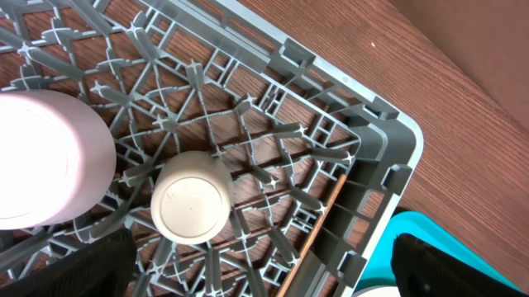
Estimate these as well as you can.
Prompt: How far is the cup near column 190, row 198 beyond where the jaws currently end, along the gripper axis in centimetres? Answer in a sentence.
Response: Along the gripper's pointing direction, the cup near column 190, row 198 lies ahead of the fingertips by 8.6 centimeters.

Prompt: What's the left-right separation from the fingertips to the pinkish bowl near column 45, row 157 in centimetres? Answer in a sentence.
Response: Compared with the fingertips, the pinkish bowl near column 45, row 157 sits off to the side by 15.7 centimeters to the left.

Prompt: Depth to the pinkish bowl near column 45, row 157, please. Use centimetres. Answer in a sentence.
Response: The distance between the lens and the pinkish bowl near column 45, row 157 is 19.0 centimeters.

